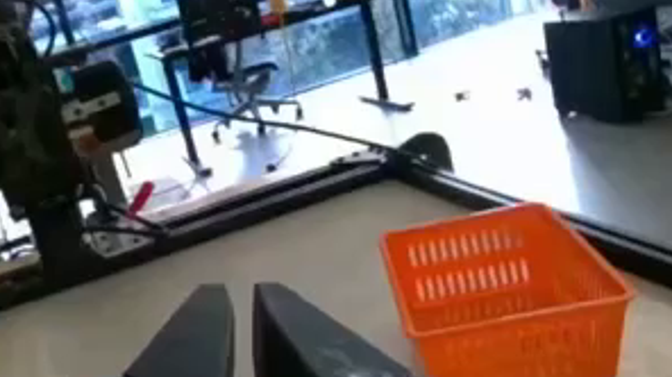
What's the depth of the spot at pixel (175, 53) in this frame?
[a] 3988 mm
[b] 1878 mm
[a] 3988 mm
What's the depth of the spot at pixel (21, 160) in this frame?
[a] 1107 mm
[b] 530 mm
[b] 530 mm
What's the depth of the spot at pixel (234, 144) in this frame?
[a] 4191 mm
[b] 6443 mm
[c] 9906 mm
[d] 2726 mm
[a] 4191 mm
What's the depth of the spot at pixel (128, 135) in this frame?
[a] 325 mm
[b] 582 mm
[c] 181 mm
[b] 582 mm
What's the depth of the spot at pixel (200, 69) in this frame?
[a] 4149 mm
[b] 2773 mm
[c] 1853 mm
[a] 4149 mm
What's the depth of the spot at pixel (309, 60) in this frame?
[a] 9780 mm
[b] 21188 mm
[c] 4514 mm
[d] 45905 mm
[c] 4514 mm
